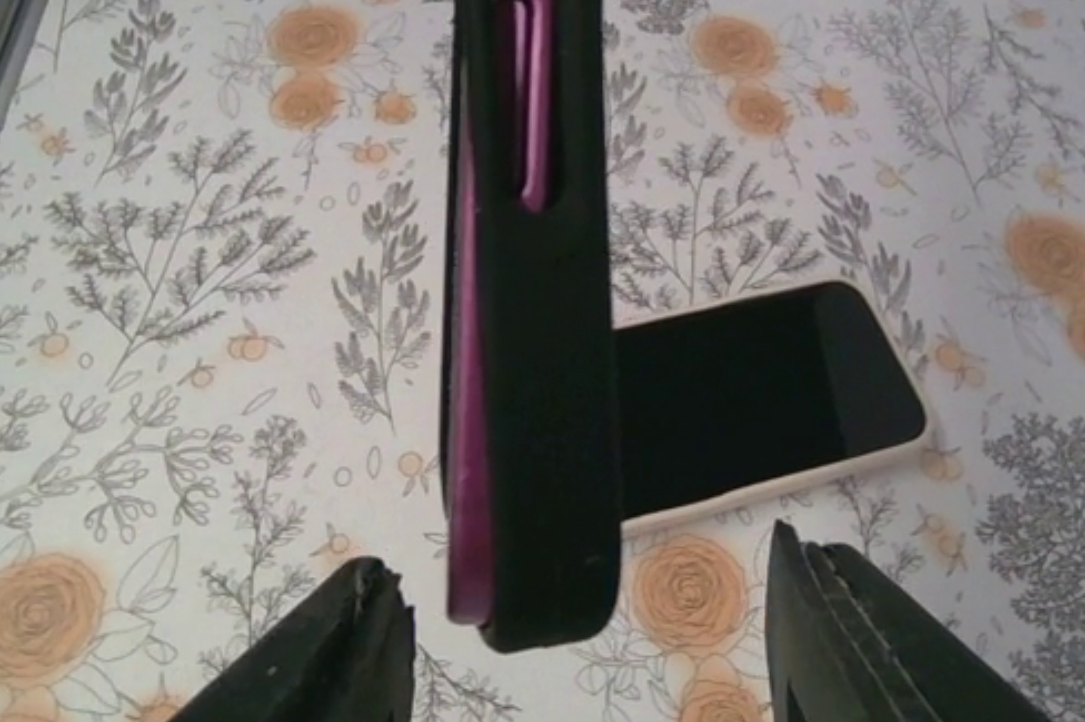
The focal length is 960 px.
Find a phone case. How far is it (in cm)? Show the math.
Location: (528, 412)
Opposite edges: (450, 189), (604, 187)
Apparent size = sqrt((604 - 450)^2 + (189 - 187)^2) = 154 px
True size: about 1.3 cm
Depth = focal length * true size / apparent size = 960 * 1.3 / 154 = 8.1 cm
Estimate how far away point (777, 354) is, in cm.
35.2
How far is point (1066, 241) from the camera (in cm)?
41.0
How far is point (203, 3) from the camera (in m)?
0.44
